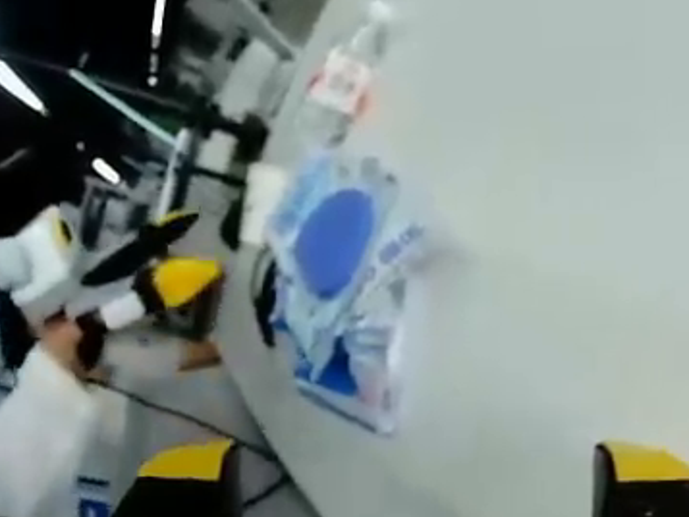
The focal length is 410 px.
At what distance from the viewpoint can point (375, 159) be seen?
29.7 cm

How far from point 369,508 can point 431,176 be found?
0.22 m

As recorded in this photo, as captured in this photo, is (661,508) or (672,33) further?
(672,33)

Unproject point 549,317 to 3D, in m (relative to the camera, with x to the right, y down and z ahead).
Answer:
(0.086, 0.025, 0.156)

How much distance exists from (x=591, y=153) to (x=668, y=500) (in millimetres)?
147

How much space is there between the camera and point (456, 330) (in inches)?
7.97

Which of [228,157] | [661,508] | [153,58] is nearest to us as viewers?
[661,508]

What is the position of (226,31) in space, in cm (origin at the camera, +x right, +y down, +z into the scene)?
(-128.8, -230.7, 362.9)

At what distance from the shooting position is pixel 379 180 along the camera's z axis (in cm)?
27.8

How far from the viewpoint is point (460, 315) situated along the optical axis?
203 mm

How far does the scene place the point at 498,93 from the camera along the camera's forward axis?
0.711 feet

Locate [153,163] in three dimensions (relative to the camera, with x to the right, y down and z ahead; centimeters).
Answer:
(-196.1, -95.2, 374.7)

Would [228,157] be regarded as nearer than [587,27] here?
No

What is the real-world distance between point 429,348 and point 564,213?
103mm

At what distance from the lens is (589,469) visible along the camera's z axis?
11.9 cm

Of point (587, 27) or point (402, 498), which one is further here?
point (402, 498)

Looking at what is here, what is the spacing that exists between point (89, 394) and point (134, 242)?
147 mm

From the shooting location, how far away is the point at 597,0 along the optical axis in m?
0.16

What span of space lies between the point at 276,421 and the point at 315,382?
0.10 m

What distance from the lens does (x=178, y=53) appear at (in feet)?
11.77

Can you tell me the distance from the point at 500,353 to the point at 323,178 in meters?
0.24

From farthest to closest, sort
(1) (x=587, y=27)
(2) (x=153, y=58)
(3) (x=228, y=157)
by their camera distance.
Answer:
(2) (x=153, y=58), (3) (x=228, y=157), (1) (x=587, y=27)

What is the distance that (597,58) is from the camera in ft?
0.52
